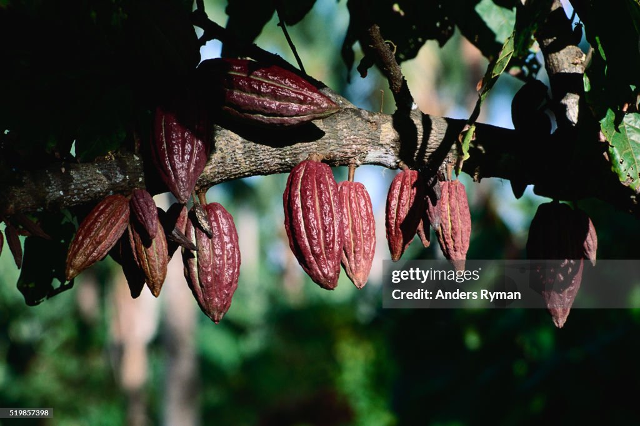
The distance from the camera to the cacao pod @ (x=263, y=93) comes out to 1.2 meters.
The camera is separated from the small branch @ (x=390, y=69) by 1.3 meters.
